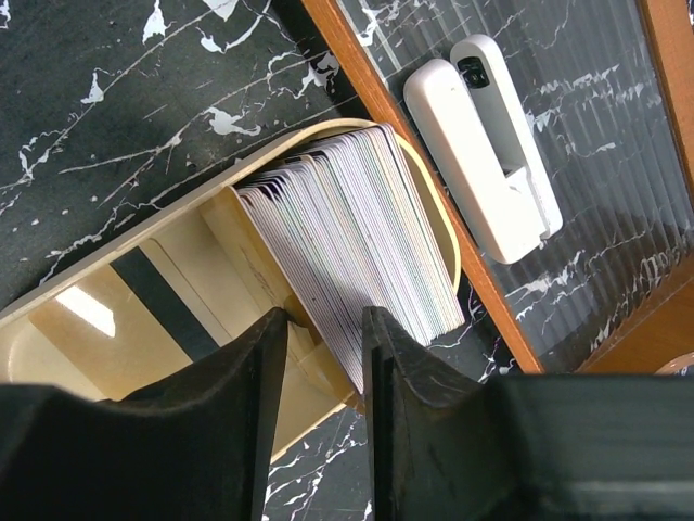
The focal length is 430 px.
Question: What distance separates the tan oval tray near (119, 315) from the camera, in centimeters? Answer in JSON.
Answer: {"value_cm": 17.1}

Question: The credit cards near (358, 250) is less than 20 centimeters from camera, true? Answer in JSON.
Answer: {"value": true}

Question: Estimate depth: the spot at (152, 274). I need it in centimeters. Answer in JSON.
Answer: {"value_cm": 17.3}

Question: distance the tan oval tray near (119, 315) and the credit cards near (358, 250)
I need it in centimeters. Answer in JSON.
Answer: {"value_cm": 10.2}

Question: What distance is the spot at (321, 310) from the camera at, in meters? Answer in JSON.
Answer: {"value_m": 0.144}

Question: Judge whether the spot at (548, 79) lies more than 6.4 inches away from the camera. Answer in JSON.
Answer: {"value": true}

